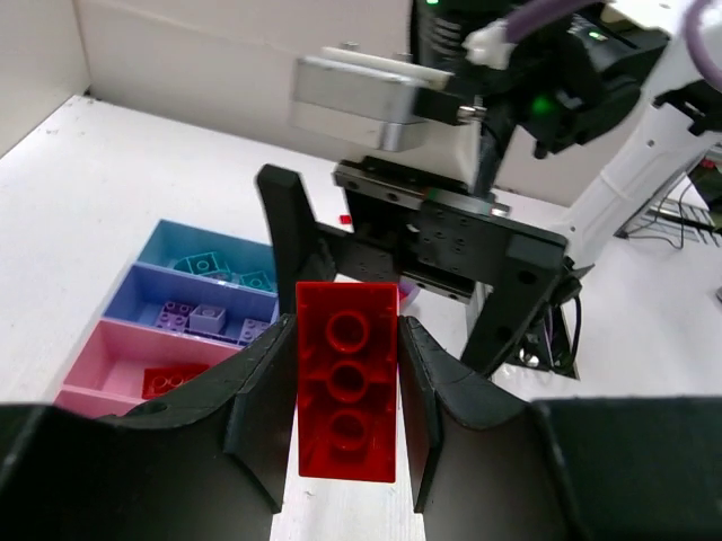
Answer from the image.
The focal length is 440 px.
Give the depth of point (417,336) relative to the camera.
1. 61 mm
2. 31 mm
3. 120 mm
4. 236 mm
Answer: 3
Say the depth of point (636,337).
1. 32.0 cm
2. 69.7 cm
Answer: 2
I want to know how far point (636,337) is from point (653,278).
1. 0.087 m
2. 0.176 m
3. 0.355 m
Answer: 2
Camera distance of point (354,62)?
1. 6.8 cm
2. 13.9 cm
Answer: 2
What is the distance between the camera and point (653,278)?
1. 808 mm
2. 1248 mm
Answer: 1
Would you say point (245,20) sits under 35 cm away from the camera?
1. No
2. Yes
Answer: 1
